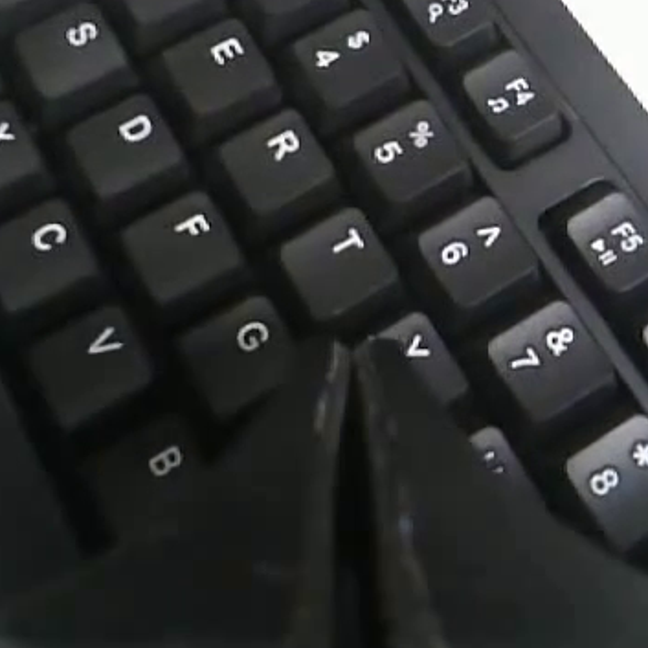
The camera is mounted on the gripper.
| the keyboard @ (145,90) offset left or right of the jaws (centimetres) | left by 3.2 |
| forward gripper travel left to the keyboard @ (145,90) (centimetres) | 4.2 |
